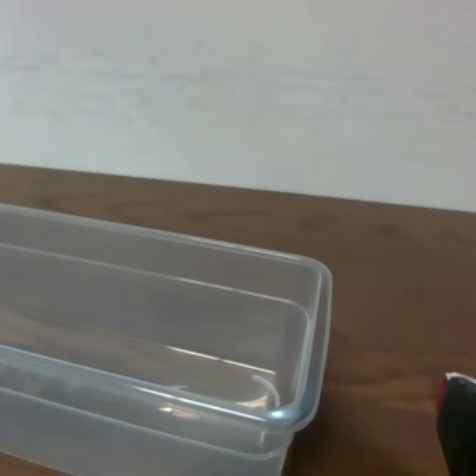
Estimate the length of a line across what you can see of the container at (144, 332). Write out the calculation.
Physical size ≈ 15.7 cm
Edge pixels: (26, 458), (67, 216)
Apparent size = √((67 − 26)² + (458 − 216)²) = 245 px
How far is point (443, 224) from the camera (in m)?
0.550
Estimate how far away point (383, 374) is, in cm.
33.5
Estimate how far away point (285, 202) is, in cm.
58.8
